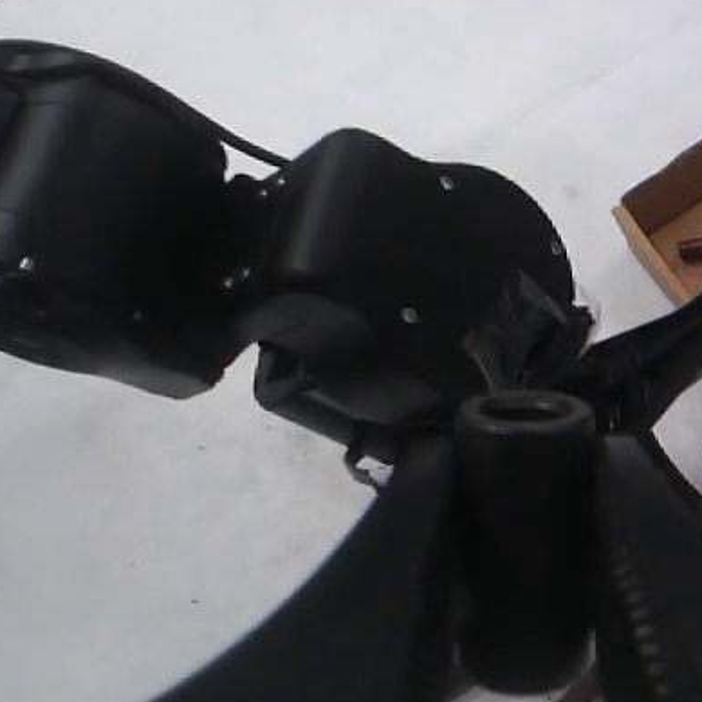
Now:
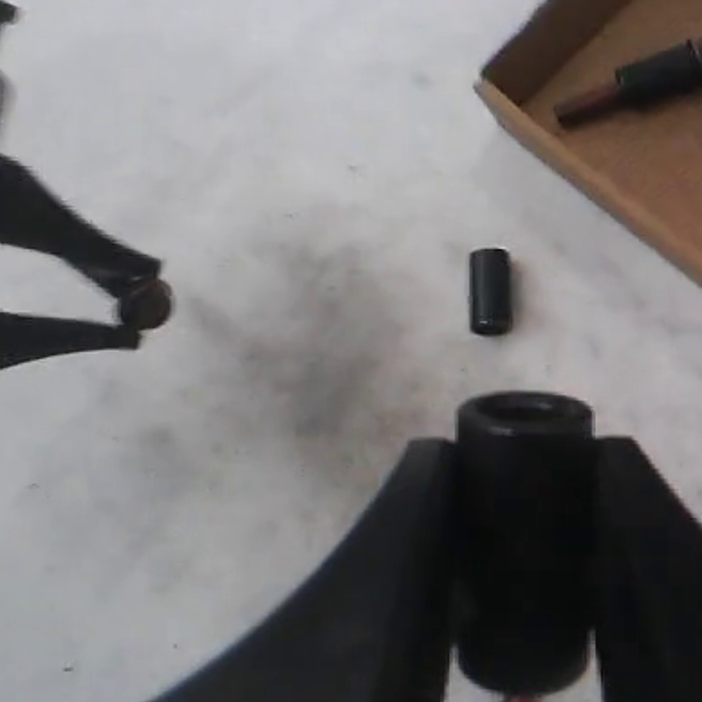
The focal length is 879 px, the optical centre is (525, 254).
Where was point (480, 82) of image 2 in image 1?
[619, 206]
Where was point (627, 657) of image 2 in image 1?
on the gripper
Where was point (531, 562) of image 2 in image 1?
moved
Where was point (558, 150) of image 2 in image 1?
[671, 280]
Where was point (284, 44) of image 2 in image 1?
[461, 137]
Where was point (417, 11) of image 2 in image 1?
[578, 133]
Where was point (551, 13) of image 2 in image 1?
[691, 164]
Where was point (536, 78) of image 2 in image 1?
[667, 213]
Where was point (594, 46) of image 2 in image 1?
out of view
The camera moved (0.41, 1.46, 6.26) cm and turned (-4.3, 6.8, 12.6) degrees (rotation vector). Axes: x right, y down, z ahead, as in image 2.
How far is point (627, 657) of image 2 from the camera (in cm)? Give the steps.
Match in image 1: it moves with the camera, so can't triangulate
Estimated depth ~ 9.1 cm
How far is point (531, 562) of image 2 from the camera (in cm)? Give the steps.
Match in image 1: it moved, so can't triangulate
Estimated depth ~ 10.5 cm
